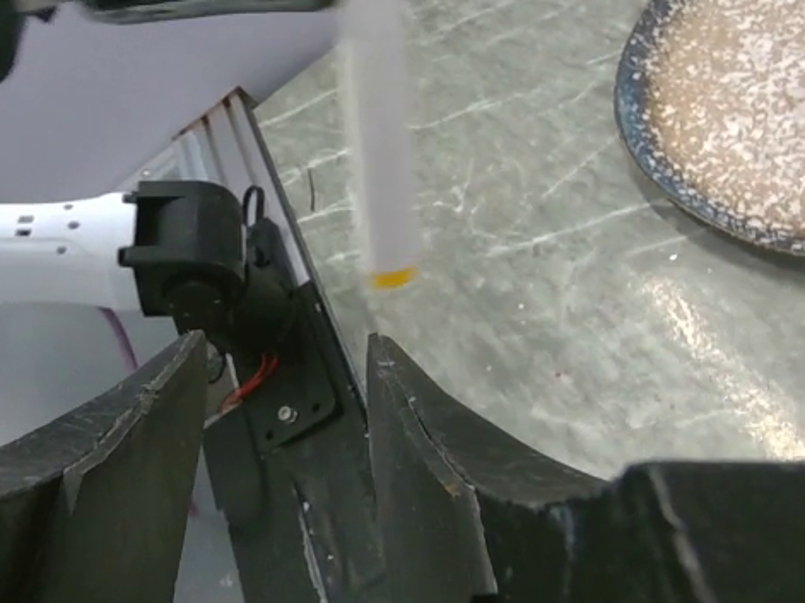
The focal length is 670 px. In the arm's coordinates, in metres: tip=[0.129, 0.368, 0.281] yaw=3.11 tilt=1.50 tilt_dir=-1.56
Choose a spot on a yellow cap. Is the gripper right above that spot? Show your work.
Yellow cap: pixel (390, 275)
Going straight down, the gripper lands at: (592, 565)
Gap right in the image: about 0.022 m (as if seen from straight overhead; perspective puts the point's pixel left of the landing spot)
Gap up in the image: about 0.019 m
Image right, in the arm's axes = (cos(yaw), sin(yaw)) = (cos(3.11), sin(3.11)) = (-1.000, 0.032)
Image up, in the arm's axes = (-sin(yaw), cos(yaw)) = (-0.032, -1.000)
Move = gap right * image right + gap up * image up = 0.022 * (-1.000, 0.032) + 0.019 * (-0.032, -1.000) = (-0.023, -0.018) m
New position = tip + move = (0.129, 0.368) + (-0.023, -0.018) = (0.106, 0.350) m
Length of the move = sqrt((-0.023)^2 + (-0.018)^2) = 0.029 m
Lined up (within 0.02 m)? 0.029 >= 0.02, so no
